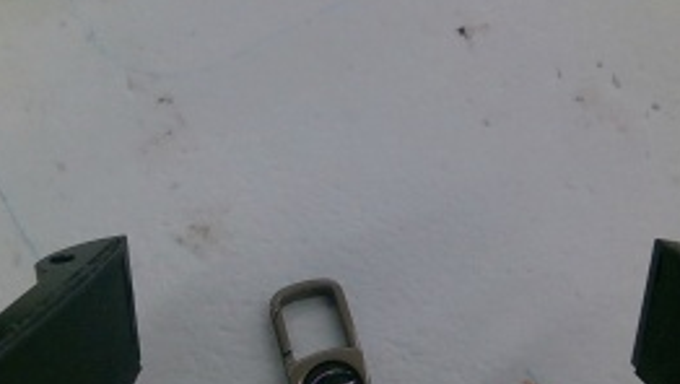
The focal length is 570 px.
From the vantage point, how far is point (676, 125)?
20.6 centimetres

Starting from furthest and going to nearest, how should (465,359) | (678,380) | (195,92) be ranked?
1. (195,92)
2. (465,359)
3. (678,380)

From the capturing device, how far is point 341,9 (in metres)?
0.230

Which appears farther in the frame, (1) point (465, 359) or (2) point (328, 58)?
(2) point (328, 58)

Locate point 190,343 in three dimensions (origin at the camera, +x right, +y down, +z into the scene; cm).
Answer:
(-4.2, 4.3, 15.5)

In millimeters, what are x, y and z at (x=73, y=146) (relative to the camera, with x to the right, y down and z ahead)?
(-89, -15, 189)

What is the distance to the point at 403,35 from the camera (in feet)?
0.734

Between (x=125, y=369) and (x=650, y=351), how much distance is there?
89 millimetres

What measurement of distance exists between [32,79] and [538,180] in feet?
0.596

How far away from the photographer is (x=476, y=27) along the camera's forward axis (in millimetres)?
228

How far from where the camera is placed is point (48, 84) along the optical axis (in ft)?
0.666

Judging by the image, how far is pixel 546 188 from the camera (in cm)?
18.8

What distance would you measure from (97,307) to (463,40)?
0.594 ft

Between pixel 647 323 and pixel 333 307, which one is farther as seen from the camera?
pixel 333 307

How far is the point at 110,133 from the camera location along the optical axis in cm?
19.2

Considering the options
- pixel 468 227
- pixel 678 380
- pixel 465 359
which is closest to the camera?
pixel 678 380

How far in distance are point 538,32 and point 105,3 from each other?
0.172 m

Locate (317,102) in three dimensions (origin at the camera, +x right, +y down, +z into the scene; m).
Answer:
(-0.008, -0.032, 0.204)

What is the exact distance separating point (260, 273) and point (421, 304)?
4.9 centimetres

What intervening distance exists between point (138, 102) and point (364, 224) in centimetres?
9.2

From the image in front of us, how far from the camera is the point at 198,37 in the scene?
21.8cm

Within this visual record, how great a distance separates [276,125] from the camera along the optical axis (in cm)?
19.7

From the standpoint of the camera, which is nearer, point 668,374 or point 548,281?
point 668,374
